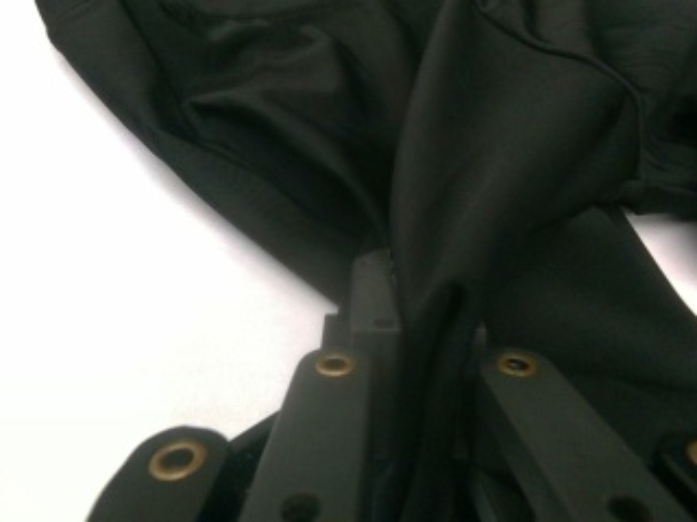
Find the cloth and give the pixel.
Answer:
[499, 164]

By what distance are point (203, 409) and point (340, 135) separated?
100 mm

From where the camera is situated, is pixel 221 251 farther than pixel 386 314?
Yes

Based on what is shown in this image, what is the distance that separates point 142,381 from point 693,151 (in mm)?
211

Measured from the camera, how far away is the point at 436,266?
101 mm

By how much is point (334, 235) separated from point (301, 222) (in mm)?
11

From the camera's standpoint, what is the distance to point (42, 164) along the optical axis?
15.8 cm

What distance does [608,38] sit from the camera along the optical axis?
196 millimetres

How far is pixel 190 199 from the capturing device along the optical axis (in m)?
0.158

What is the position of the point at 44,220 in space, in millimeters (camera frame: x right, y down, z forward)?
(-95, -13, 148)

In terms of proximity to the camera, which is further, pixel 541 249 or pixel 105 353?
pixel 541 249

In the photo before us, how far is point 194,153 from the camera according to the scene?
153 millimetres

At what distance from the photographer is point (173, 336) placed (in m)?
0.135

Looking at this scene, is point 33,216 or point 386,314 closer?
point 386,314

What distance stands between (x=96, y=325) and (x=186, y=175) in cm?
5.4

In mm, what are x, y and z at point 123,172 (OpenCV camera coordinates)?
(-76, -30, 160)

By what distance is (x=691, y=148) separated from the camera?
18.1 cm

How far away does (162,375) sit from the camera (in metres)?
0.130
